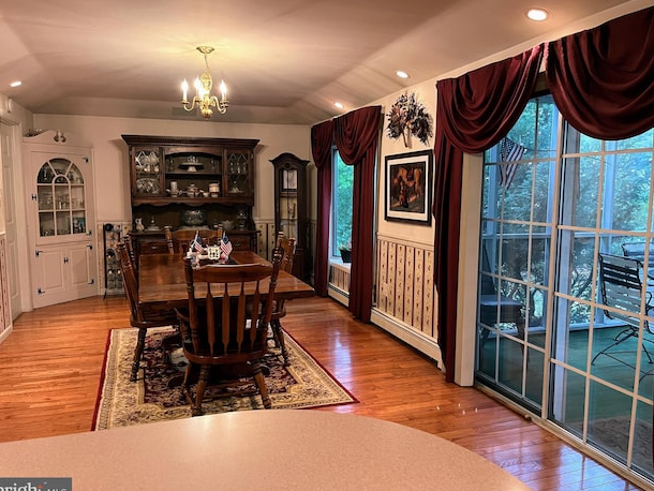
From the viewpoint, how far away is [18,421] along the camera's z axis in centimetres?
313

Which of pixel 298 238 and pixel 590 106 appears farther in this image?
pixel 298 238

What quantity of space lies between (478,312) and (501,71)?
5.57ft

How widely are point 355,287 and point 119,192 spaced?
3.48m

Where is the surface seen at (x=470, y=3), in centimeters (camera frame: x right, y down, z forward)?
(81, -136, 288)

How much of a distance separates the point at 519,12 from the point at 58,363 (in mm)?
4160

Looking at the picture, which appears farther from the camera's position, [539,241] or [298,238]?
[298,238]

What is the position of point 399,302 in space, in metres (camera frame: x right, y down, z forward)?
(0.70, 0.55, 4.91)

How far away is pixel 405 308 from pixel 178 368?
2.08 meters

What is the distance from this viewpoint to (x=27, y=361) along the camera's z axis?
4.20 metres

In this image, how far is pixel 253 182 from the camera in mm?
7009

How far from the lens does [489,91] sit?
10.5 ft

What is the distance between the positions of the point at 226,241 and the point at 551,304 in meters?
2.58

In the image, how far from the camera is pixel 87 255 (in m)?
6.71

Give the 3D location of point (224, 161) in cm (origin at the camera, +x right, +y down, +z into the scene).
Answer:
(-138, -113, 690)

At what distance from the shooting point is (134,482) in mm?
868

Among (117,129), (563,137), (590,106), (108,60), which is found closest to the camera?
(590,106)

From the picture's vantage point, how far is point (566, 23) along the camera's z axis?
9.00 ft

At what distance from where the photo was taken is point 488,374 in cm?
375

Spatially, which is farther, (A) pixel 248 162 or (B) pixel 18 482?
(A) pixel 248 162

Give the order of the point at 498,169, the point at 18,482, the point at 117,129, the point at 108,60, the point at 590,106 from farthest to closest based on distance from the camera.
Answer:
the point at 117,129, the point at 108,60, the point at 498,169, the point at 590,106, the point at 18,482

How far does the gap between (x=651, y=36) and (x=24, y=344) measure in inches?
203

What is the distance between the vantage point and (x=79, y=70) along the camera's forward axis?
4.77 metres
